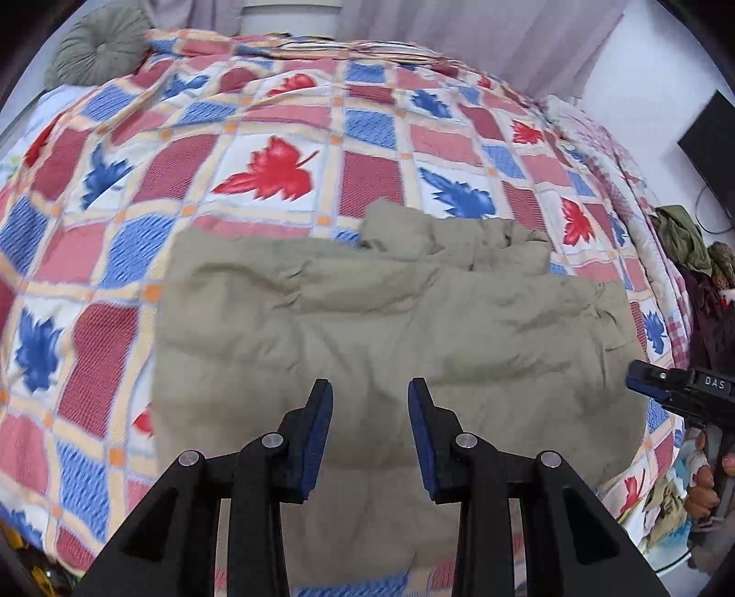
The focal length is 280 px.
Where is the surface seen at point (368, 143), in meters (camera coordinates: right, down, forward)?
(-0.003, -0.288, 0.418)

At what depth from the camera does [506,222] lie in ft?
1.135

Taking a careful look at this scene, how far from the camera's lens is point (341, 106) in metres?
0.417

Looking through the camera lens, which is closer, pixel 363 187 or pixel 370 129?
pixel 363 187

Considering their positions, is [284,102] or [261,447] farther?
[284,102]

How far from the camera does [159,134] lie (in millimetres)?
299

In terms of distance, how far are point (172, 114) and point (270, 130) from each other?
213mm

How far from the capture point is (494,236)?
339 mm

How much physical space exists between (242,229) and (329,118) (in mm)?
272

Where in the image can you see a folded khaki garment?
(391,321)

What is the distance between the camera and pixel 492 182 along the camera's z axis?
17.89 inches

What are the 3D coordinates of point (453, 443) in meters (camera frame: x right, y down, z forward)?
(0.024, 0.037, 0.073)

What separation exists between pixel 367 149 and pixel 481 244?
0.820ft

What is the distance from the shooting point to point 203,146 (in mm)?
316

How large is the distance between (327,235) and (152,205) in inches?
9.42

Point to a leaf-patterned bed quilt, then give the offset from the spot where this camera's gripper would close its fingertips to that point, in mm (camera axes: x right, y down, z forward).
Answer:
(275, 137), offset (-144, -306, 224)

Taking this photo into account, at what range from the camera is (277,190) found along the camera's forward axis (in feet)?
1.109

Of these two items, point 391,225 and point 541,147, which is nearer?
point 391,225

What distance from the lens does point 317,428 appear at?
0.088 meters
